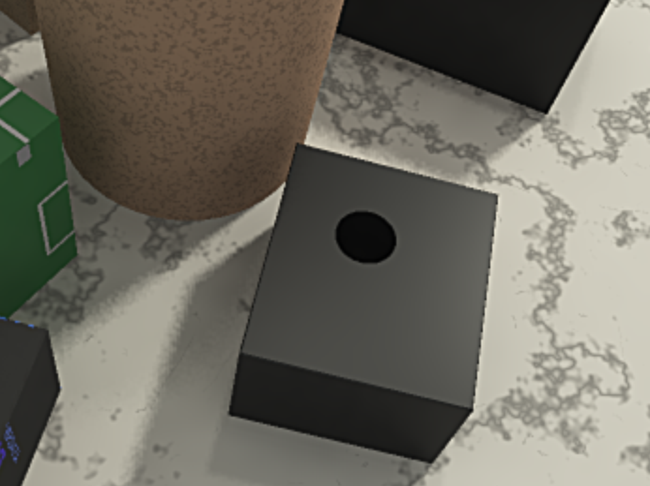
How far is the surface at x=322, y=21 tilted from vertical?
around 3°
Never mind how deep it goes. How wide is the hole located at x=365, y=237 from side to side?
around 2.0 centimetres
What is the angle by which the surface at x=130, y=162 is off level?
around 88°
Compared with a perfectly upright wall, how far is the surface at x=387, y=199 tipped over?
around 90°
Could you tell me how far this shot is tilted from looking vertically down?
around 33°
